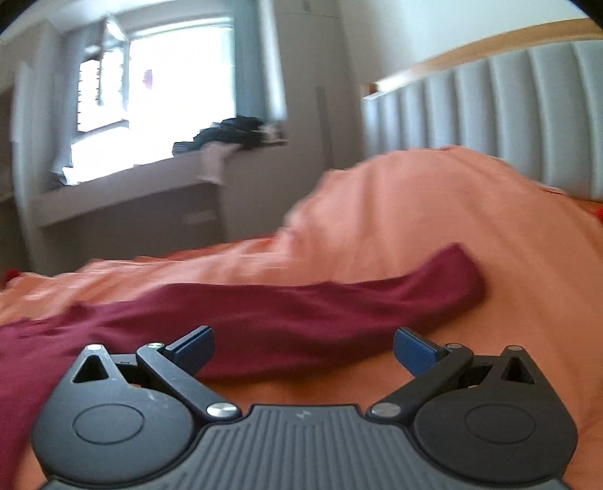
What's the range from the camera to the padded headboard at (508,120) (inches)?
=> 20.6 inches
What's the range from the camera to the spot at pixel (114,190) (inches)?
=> 54.2 inches
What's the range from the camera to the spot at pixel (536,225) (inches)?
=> 8.5 inches
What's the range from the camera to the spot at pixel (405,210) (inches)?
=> 13.8 inches
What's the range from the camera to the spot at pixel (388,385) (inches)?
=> 7.1 inches
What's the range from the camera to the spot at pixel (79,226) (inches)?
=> 67.6 inches
